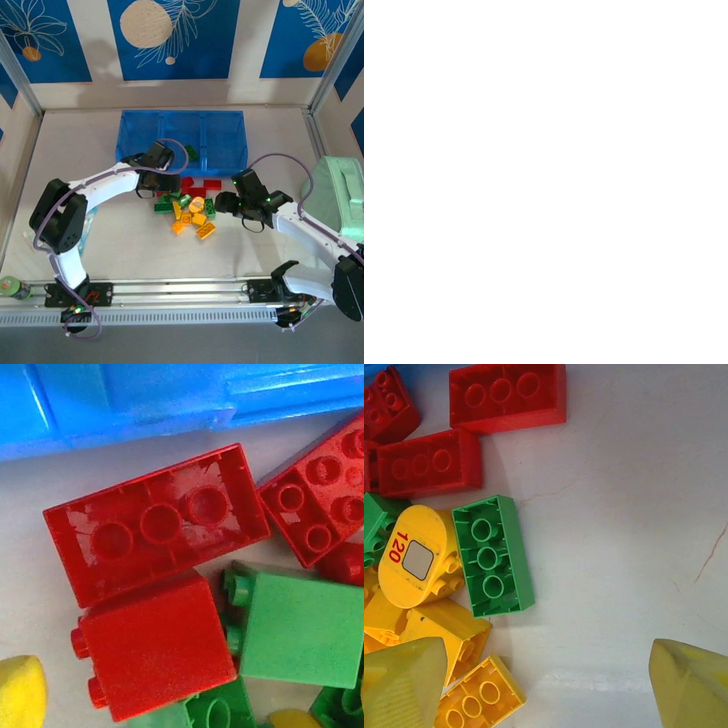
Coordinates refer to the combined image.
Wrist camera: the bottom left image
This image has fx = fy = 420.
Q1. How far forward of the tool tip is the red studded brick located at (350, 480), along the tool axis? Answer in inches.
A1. 2.5 in

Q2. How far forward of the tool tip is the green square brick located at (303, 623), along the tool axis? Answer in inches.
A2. 1.3 in

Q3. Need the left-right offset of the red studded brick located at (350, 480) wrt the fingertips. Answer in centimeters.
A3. 5.0 cm to the right

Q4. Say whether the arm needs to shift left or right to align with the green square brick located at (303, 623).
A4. Right

